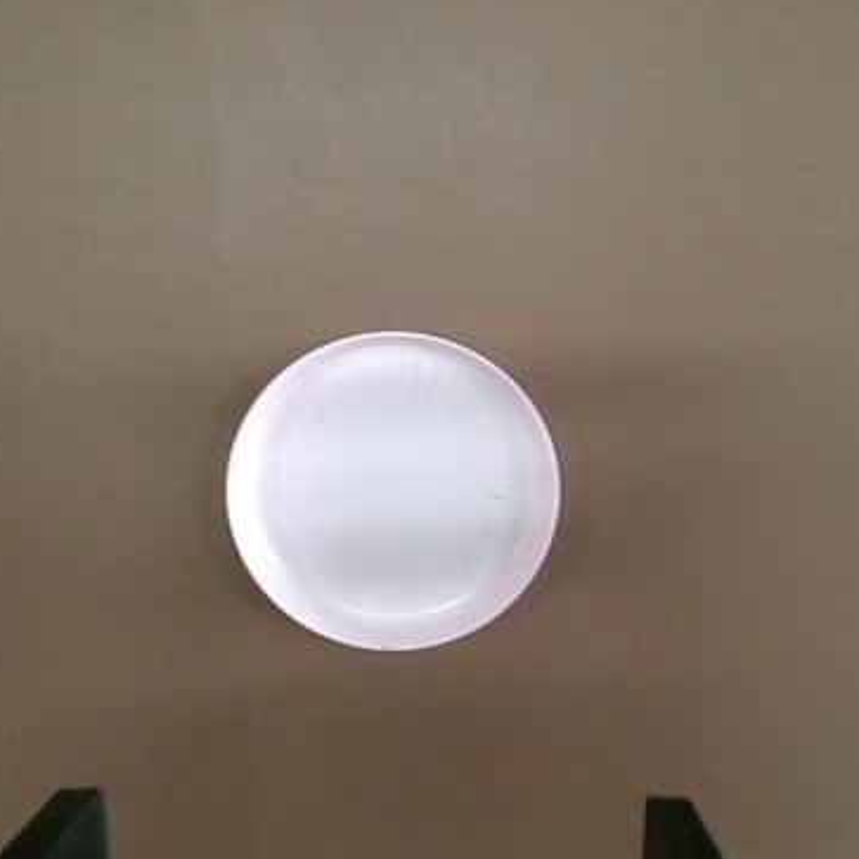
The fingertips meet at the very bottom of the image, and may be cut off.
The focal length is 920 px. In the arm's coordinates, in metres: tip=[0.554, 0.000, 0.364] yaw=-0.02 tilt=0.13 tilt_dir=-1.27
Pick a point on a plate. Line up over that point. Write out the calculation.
Plate: at (394, 467)
Going straight down, the gripper lands at: (391, 439)
Gap right in the image: about 0.001 m
Gap up in the image: about -0.016 m
Image right, in the arm's axes = (cos(yaw), sin(yaw)) = (cos(-0.02), sin(-0.02)) = (1.000, -0.020)
Image up, in the arm's axes = (-sin(yaw), cos(yaw)) = (0.020, 1.000)
Move = gap right * image right + gap up * image up = 0.001 * (1.000, -0.020) + (-0.016) * (0.020, 1.000) = (0.001, -0.016) m
Target = tip + move = (0.554, 0.000) + (0.001, -0.016) = (0.555, -0.016) m
Distance to move = sqrt(0.001^2 + (-0.016)^2) = 0.016 m
Lined up before the move (within 0.02 m)? 0.016 < 0.02, so yes
